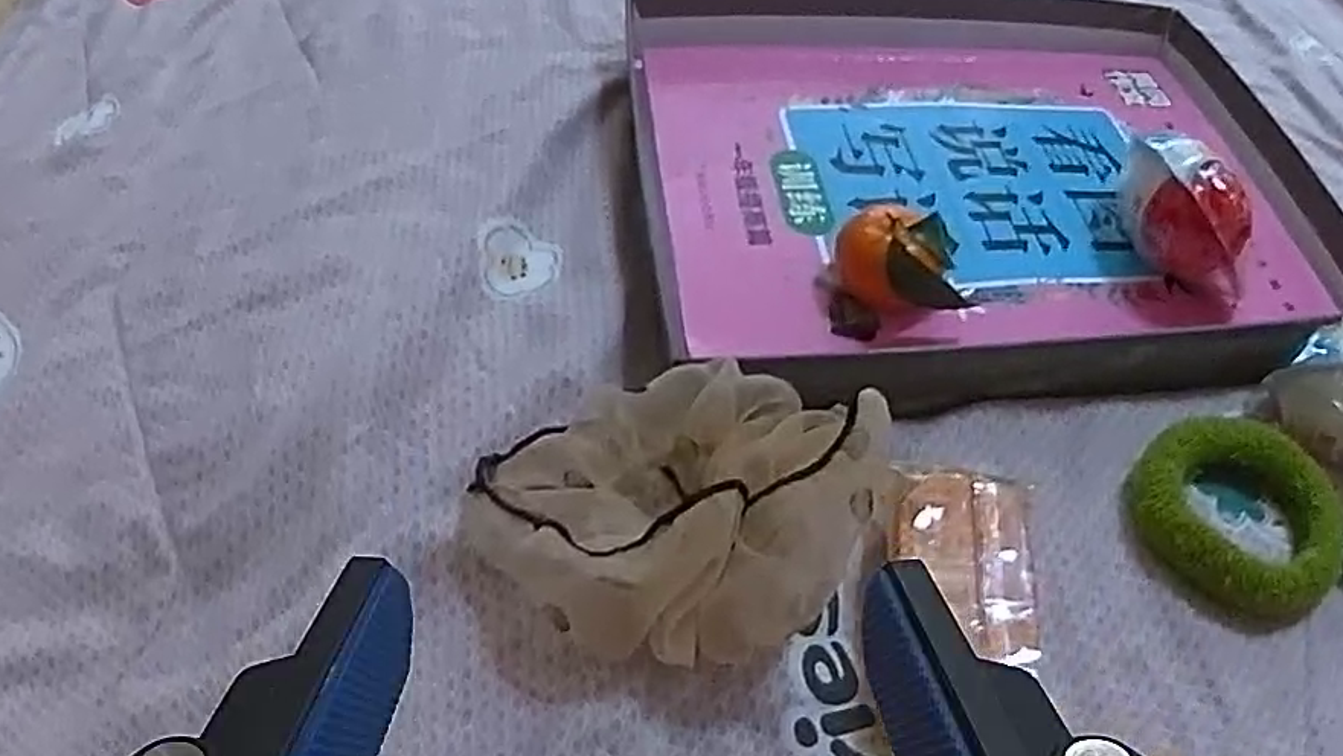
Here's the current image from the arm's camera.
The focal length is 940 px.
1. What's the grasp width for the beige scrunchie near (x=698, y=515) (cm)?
10 centimeters
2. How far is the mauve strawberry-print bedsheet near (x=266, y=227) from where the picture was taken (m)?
0.34 meters
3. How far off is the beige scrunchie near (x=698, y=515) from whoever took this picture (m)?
0.22 meters
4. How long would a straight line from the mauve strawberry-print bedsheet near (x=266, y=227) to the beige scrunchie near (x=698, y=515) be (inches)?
9 inches
